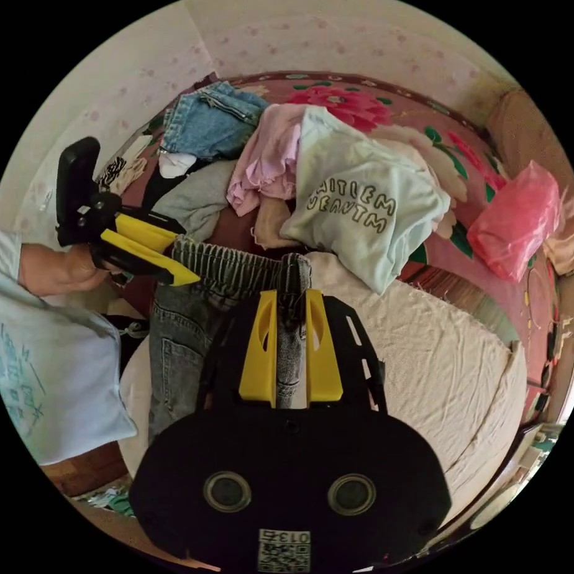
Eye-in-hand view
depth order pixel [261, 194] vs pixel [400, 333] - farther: pixel [261, 194]
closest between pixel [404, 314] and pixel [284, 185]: pixel [404, 314]
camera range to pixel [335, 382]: 6.1 cm
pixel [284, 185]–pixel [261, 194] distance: 6.6 cm
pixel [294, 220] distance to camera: 30.2 cm
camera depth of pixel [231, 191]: 34.6 cm
